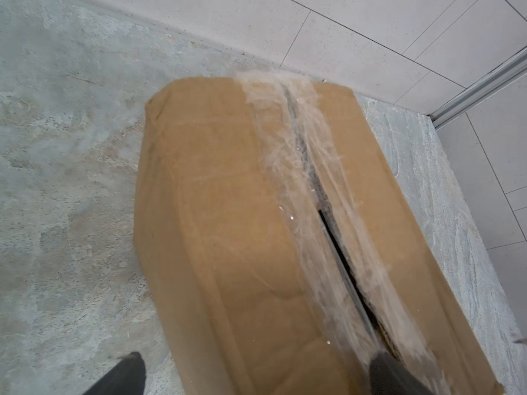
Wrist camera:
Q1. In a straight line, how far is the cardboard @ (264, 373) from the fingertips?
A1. Approx. 1.8 centimeters

